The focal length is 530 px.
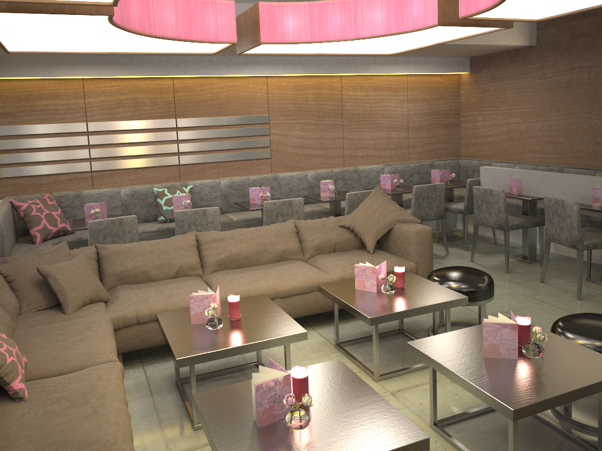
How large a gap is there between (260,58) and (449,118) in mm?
2843

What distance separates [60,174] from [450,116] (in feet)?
16.1

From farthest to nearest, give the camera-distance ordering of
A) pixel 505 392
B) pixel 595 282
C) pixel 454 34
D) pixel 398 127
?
pixel 398 127, pixel 595 282, pixel 454 34, pixel 505 392

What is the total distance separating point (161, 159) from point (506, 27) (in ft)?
13.1

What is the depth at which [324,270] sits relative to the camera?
3.87 metres

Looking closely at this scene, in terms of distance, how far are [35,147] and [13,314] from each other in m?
2.72

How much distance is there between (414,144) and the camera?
22.8 ft

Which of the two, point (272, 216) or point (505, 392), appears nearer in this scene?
point (505, 392)

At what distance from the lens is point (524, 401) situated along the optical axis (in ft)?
6.59

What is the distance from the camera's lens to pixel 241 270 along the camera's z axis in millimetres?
3881

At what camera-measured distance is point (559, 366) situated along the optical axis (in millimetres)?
2247

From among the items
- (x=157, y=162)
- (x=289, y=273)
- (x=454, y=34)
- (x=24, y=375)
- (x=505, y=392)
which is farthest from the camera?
(x=157, y=162)

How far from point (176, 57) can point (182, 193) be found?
1.43 meters

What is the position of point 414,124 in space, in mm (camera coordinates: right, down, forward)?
(1500, -1329, 6899)

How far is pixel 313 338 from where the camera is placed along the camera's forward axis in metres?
3.64

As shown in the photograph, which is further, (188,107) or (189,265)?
(188,107)

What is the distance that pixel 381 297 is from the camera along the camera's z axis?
3.16 m

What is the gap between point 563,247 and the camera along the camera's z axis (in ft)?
17.5

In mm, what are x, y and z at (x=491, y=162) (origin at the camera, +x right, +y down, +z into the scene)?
(2359, -783, 6527)

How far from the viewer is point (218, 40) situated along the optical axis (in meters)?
2.74

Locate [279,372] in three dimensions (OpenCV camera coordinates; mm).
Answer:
(-79, 534, 1981)

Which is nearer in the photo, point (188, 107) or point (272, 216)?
point (272, 216)

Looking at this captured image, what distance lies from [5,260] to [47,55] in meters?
2.43
